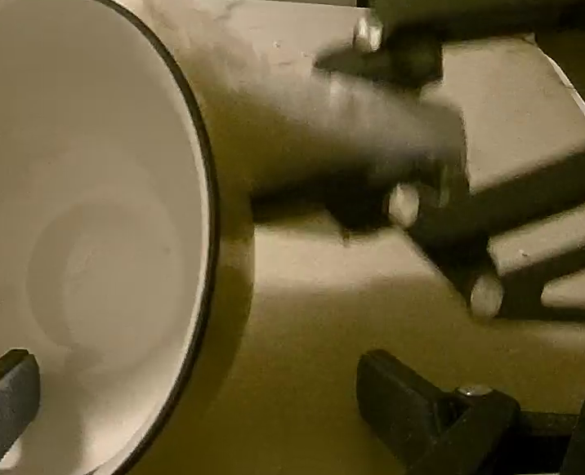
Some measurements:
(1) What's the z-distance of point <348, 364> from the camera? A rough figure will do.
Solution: approximately 0.18 m
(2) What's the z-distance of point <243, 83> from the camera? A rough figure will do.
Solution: approximately 0.12 m
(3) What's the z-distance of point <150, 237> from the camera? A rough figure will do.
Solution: approximately 0.15 m
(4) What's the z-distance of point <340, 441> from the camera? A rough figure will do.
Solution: approximately 0.16 m
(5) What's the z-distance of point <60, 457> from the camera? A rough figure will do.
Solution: approximately 0.12 m
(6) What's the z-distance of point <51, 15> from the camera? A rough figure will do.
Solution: approximately 0.13 m
